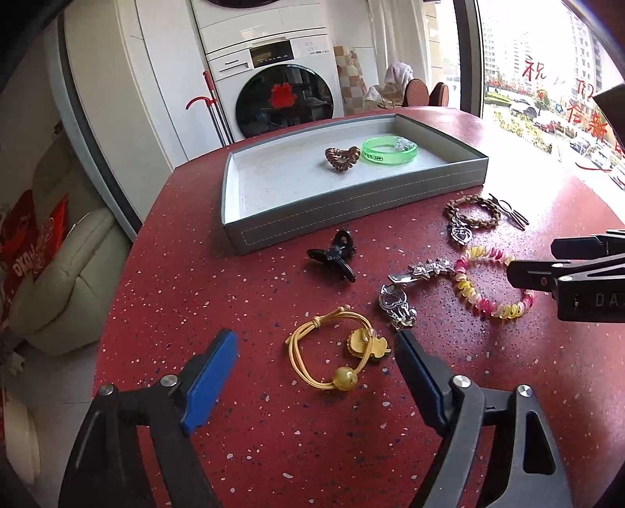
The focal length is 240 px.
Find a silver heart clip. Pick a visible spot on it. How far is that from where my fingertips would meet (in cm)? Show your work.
Where the fingertips would meet: at (314, 330), depth ~ 13.1 cm
Silver heart clip: at (397, 309), depth ~ 14.4 cm
Ahead = object depth - fingertip depth = 14.4 - 13.1 = 1.3 cm
Right of the fingertips ~ 5.2 cm
Down from the fingertips ~ -0.8 cm
Distance = sqrt(ahead**2 + right**2 + down**2) = sqrt(1.3**2 + 5.2**2 + (-0.8)**2) = 5.4 cm
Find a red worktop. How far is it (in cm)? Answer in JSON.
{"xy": [274, 442], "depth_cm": 10.7}
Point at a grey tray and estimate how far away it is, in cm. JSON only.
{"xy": [352, 211], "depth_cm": 20.9}
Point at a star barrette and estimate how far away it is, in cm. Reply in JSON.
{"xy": [424, 271], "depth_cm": 15.1}
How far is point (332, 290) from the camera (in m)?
0.170
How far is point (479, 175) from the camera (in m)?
0.215
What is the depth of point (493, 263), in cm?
15.6
